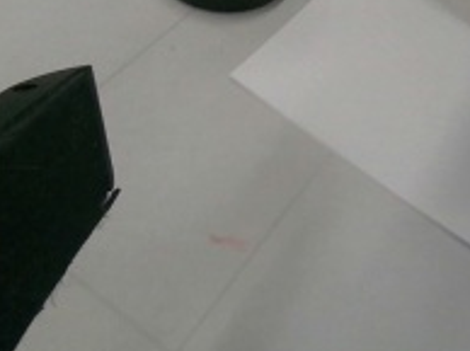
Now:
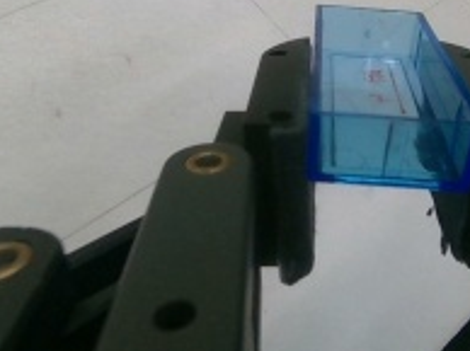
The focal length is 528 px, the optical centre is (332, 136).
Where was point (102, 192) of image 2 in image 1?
out of view
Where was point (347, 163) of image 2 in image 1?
moved
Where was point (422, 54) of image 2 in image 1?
out of view
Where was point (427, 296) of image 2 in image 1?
out of view
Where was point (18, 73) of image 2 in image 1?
out of view
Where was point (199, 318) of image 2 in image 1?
on the gripper
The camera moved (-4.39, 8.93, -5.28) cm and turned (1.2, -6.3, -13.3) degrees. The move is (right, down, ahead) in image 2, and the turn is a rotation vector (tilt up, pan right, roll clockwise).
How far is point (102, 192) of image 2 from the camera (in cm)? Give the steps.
In image 1: out of view, so can't triangulate
Depth: about 18.0 cm
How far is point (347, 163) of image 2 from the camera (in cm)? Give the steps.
In image 1: it moved, so can't triangulate
Depth: about 8.6 cm
